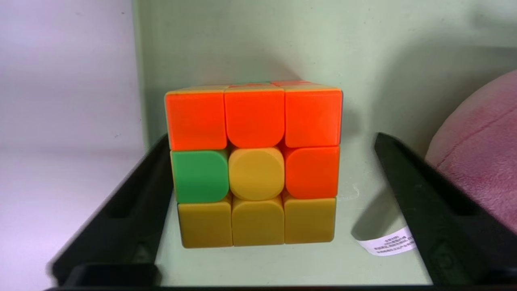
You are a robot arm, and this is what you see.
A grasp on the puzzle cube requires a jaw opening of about 19 millimetres.
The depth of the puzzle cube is 87 millimetres.
